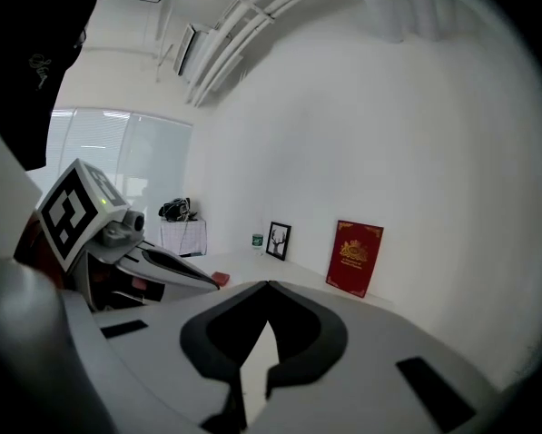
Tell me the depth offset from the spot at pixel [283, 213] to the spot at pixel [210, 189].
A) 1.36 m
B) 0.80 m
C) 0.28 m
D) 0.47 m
B
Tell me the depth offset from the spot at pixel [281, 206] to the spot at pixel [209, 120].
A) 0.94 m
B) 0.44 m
A
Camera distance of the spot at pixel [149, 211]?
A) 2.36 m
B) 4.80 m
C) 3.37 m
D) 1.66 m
D
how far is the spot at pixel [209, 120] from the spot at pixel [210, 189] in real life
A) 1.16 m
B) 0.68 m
A
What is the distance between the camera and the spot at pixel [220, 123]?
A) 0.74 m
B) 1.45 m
B
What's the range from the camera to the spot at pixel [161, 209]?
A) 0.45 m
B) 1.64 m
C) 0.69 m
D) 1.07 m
B
